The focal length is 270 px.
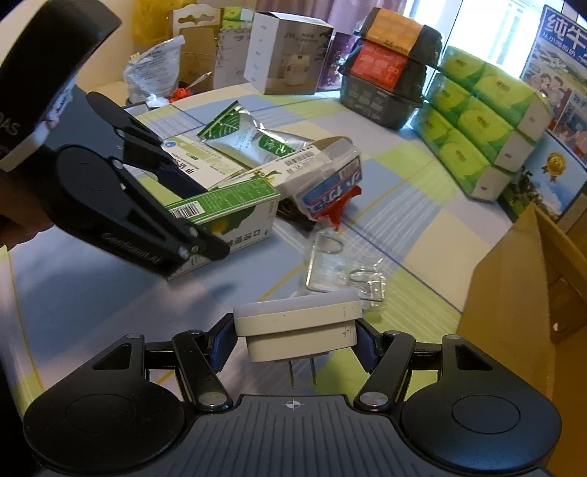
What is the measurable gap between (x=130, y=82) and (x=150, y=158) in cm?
108.0

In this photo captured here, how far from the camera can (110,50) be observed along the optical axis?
95.9cm

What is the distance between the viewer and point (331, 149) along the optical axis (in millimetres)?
285

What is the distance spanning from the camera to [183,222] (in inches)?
5.87

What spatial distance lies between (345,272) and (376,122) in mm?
427

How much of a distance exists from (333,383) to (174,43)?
1.249 metres

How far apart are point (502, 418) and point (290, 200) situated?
0.272 m

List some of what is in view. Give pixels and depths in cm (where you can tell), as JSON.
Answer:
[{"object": "clear wrapper", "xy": [341, 267]}, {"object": "long green box", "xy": [234, 205], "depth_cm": 21.6}, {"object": "open cardboard box", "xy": [520, 293], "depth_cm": 15.5}, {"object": "white square plug-in night light", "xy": [297, 326], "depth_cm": 10.8}]

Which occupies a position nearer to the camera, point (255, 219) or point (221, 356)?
point (221, 356)

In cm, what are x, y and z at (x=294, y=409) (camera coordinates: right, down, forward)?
(0.0, 3.5, 5.5)

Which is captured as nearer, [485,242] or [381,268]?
[381,268]

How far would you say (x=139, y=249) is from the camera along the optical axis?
0.113 m

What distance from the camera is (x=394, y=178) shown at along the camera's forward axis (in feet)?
1.327

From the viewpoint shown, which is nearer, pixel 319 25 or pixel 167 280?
pixel 167 280

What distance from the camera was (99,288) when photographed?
0.197 metres

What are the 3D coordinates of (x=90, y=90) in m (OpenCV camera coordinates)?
(-1.166, -0.939, 1.043)

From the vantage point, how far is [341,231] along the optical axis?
1.001 feet

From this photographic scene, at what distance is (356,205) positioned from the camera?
0.339m
